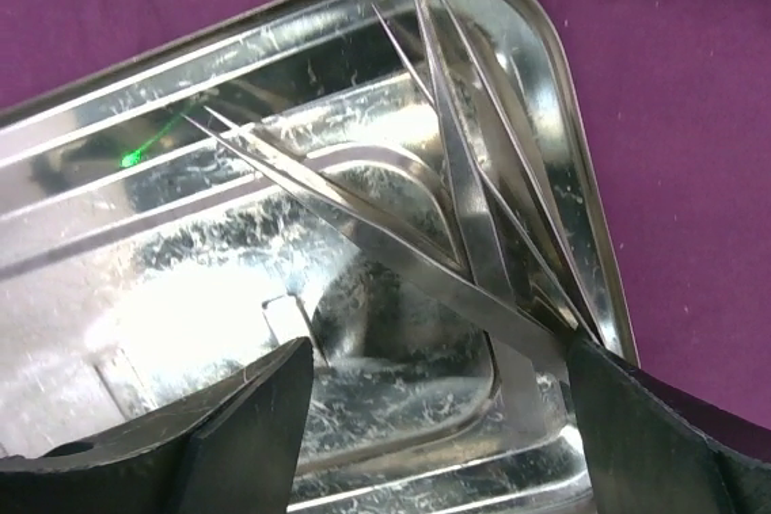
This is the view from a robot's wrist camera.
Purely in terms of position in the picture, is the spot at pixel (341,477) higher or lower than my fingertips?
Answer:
Lower
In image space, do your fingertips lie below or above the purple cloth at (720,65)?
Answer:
Below
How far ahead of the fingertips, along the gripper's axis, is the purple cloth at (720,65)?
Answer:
4.4 cm
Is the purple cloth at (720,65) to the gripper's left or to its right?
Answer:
Right
